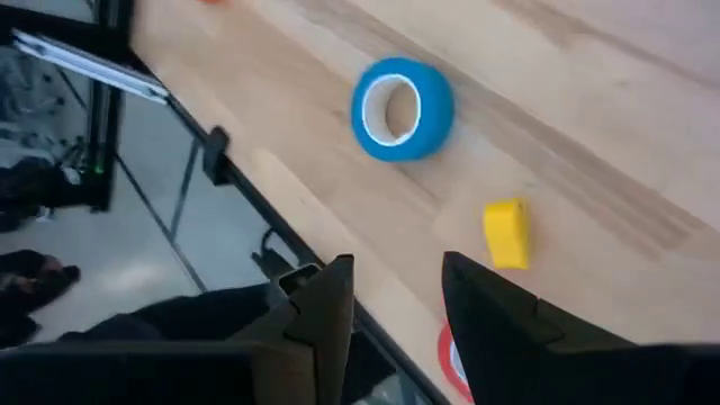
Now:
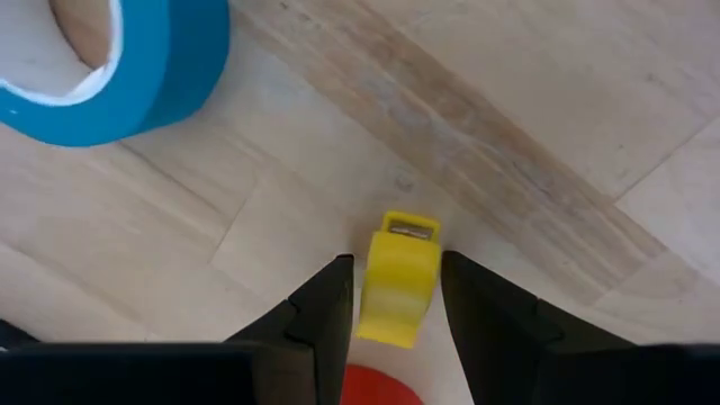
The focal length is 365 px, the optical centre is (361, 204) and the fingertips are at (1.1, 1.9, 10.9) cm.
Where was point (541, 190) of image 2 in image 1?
[608, 186]
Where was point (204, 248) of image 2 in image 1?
[426, 220]
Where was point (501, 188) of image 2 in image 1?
[584, 185]
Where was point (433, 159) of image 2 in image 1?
[546, 171]
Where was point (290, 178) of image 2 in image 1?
[474, 184]
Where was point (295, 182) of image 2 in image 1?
[476, 186]
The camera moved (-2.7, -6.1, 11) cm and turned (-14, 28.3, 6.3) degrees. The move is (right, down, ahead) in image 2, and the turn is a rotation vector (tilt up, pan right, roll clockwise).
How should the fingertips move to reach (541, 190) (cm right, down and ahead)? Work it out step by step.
Same point in image 1: (608, 186)
Lens distortion: small
Corrected for the turn = (608, 186) rotated by (14, -28.3, -6.3) degrees = (396, 88)
Parallax in x = 396 - 541 = -145 px
Pixels from centre = 396 - 361 = 35 px
Depth = (focal length * move right - pixels from centre * move ahead) / parallax = (365 * (-2.7) - 35 * 11) / (-145) = (-985.5 - 385) / (-145) = -1370.5 / (-145) = 9.5 cm
Right of the camera = (x - centre x) * depth / focal length = (541 - 361) * 9.5 / 365 = 4.7 cm
Down from the camera = (y - centre y) * depth / focal length = (190 - 204) * 9.5 / 365 = -0.4 cm
From the fingertips = (right, down, depth) - fingertips = (4.7, -0.4, 9.5) - (1.1, 1.9, 10.9) = (3.6, -2.3, -1.4) cm
Between the fingers? no
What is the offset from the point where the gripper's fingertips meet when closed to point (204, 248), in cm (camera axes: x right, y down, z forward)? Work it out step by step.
Same point in image 1: (426, 220)
Lens distortion: small
Corrected for the turn = (426, 220) rotated by (14, -28.3, -6.3) degrees = (236, 130)
Parallax in y = 130 - 248 = -118 px
Pixels from centre = 130 - 204 = -74 px
Depth = (focal length * move down - pixels from centre * move ahead) / parallax = (365 * (-6.1) - (-74) * 11) / (-118) = (-2226.5 - (-814)) / (-118) = -1412.5 / (-118) = 12.0 cm
Right of the camera = (x - centre x) * depth / focal length = (204 - 361) * 12.0 / 365 = -5.2 cm
Down from the camera = (y - centre y) * depth / focal length = (248 - 204) * 12.0 / 365 = 1.4 cm
From the fingertips = (right, down, depth) - fingertips = (-5.2, 1.4, 12.0) - (1.1, 1.9, 10.9) = (-6.3, -0.5, 1.1) cm
Between the fingers? no
